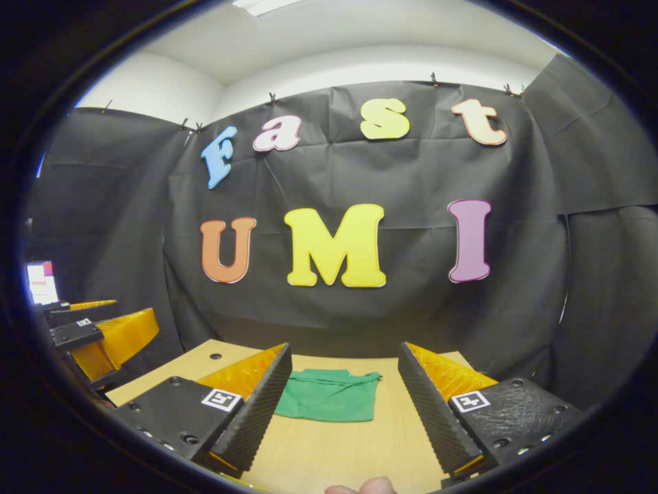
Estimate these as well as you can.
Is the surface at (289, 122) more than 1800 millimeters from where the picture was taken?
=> Nope
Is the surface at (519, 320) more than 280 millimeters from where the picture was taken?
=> Yep
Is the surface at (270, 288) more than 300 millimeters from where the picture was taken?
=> Yep
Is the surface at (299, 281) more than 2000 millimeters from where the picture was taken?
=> Nope
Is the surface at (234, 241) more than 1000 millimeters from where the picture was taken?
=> Nope
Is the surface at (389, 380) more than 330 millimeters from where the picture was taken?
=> Yep
